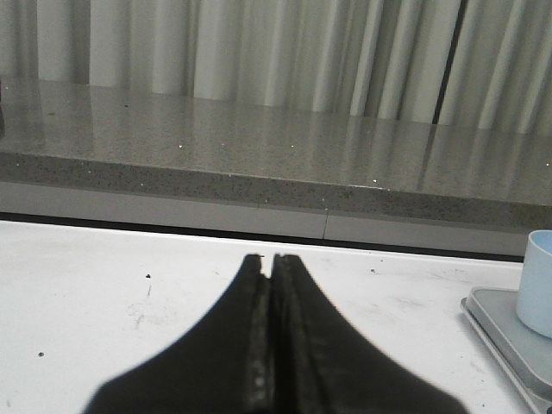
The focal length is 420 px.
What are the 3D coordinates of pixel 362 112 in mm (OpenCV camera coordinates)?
(244, -213, 1200)

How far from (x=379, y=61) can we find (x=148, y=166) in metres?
0.827

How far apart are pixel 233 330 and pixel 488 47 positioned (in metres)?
1.307

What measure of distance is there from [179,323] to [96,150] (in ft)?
0.996

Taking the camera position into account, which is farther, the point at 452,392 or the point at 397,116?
the point at 397,116

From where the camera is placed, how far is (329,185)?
22.74 inches

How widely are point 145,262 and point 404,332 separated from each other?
30.5cm

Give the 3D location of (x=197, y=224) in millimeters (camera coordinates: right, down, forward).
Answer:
(-113, 52, 599)

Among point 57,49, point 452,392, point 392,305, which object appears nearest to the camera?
point 452,392

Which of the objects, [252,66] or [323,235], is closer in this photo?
[323,235]

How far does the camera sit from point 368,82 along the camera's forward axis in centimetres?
117.6

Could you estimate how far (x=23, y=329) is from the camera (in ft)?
1.253

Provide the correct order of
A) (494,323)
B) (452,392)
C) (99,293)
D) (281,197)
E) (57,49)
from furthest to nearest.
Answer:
1. (57,49)
2. (281,197)
3. (99,293)
4. (494,323)
5. (452,392)

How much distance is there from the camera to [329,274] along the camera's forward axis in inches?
21.08

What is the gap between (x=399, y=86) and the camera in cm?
118.8

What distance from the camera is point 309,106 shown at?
1192 mm

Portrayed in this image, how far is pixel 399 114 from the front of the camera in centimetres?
123.5

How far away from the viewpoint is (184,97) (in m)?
1.134

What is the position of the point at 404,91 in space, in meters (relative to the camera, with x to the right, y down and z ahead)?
(0.364, -0.274, 1.214)

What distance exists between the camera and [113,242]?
551 millimetres

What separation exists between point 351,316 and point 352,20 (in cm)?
90.5

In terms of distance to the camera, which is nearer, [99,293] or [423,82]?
[99,293]

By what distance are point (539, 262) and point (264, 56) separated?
0.901m
